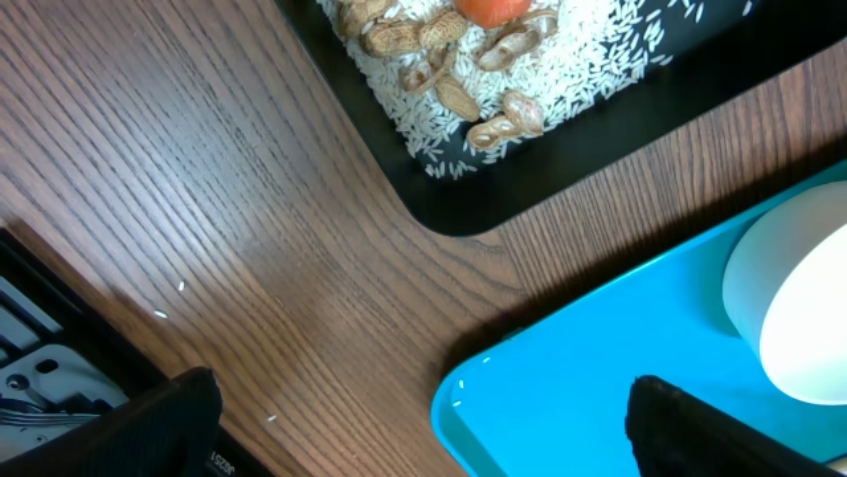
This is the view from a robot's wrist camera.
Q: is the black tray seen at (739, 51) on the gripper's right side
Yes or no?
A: yes
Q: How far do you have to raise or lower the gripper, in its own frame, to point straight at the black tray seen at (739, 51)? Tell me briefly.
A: Move the gripper 6.5 centimetres up.
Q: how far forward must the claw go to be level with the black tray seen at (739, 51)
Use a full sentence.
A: The approach-axis offset between the TCP and the black tray seen at (739, 51) is 11.7 centimetres.
